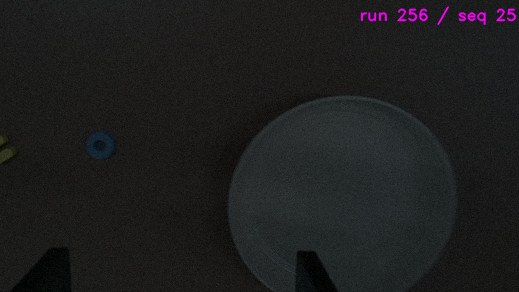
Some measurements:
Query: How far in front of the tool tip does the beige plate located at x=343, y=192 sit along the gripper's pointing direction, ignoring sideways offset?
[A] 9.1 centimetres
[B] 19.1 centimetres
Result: B
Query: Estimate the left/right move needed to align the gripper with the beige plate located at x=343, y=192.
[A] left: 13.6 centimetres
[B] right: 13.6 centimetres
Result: B
